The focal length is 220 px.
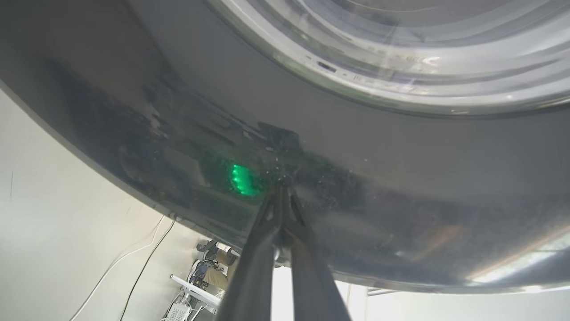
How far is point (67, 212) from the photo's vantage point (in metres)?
0.441

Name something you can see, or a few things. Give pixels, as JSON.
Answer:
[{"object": "washer door", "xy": [401, 178]}]

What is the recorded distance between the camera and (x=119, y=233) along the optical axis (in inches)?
25.60
